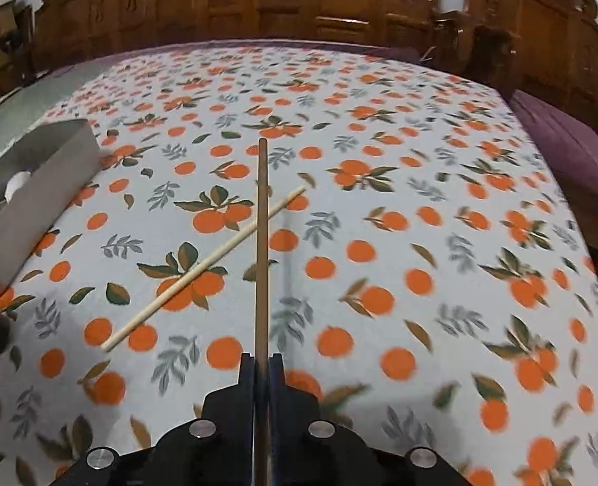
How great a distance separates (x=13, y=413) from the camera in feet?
0.420

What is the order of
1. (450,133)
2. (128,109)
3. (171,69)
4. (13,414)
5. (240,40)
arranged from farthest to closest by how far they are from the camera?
(240,40)
(171,69)
(128,109)
(450,133)
(13,414)

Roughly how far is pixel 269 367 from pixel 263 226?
7.4cm

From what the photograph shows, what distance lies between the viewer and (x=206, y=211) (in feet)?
0.822

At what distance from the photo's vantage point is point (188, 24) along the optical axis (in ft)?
3.701

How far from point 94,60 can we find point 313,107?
1.562m

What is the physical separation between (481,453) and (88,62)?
1921mm

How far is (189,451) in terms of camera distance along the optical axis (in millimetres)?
61

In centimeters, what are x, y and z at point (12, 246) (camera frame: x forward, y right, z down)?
(19.8, -23.8, -0.6)

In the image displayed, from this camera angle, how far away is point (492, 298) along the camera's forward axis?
0.661 ft

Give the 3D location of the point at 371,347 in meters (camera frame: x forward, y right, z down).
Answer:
(0.177, 0.042, 0.058)

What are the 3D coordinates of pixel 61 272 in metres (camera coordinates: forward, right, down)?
(0.207, -0.185, 0.018)

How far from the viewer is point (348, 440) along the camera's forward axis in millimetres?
71

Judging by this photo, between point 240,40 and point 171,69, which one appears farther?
point 240,40

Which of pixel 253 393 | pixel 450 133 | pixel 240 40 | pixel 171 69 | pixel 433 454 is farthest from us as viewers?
pixel 240 40

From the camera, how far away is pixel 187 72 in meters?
0.506

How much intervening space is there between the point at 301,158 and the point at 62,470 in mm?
308

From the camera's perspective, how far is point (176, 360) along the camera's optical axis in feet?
0.549

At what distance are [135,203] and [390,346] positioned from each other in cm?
23.2

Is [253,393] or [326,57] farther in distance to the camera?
[326,57]

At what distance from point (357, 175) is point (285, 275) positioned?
0.127 metres

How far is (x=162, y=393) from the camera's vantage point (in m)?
0.153

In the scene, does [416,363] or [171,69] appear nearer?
[416,363]
